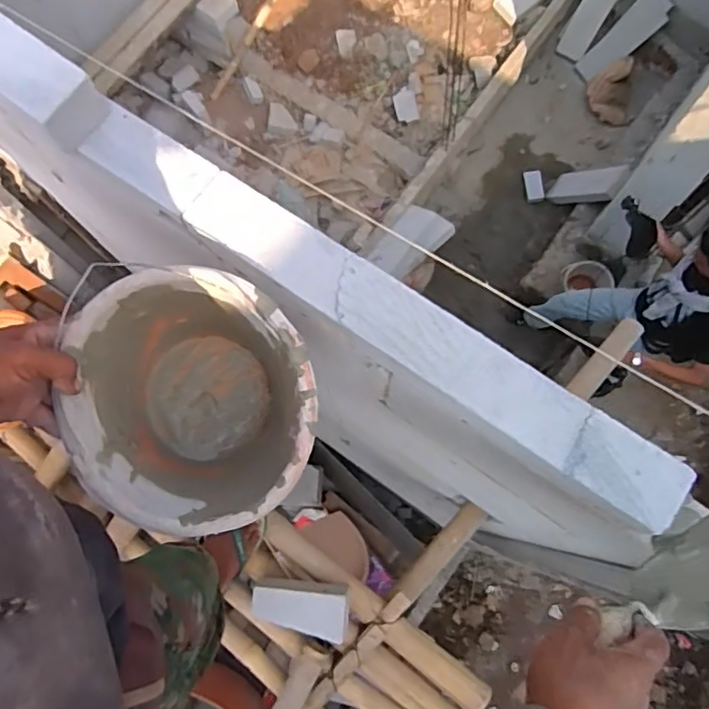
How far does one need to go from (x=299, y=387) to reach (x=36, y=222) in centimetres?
96.0

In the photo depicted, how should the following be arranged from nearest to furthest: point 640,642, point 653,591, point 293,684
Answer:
point 640,642, point 653,591, point 293,684

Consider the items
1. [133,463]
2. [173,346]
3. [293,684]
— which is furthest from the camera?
[293,684]

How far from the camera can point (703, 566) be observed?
1.750 ft

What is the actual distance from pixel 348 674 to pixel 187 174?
1090 mm

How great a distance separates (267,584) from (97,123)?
981 mm

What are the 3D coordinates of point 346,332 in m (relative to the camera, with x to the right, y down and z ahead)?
(-0.009, -0.024, 0.642)

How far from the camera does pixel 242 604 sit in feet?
4.208

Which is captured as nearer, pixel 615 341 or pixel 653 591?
pixel 653 591

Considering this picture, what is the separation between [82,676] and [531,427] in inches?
17.51

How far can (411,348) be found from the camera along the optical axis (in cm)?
61.4

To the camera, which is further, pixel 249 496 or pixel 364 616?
pixel 364 616

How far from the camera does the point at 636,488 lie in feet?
1.881

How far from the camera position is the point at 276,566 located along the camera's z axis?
1.330 meters

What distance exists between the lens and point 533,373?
608 millimetres

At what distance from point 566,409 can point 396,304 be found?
0.206 m

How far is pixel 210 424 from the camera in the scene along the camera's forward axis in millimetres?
731

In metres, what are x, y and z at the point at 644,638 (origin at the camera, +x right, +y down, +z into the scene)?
(0.234, 0.229, 0.469)

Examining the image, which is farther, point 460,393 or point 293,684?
point 293,684

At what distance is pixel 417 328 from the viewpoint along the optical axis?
62.0 cm

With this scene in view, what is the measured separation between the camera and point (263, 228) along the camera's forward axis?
0.664 m

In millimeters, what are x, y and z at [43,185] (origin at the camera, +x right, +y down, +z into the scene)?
(-625, -340, 1172)

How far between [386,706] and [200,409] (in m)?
0.890
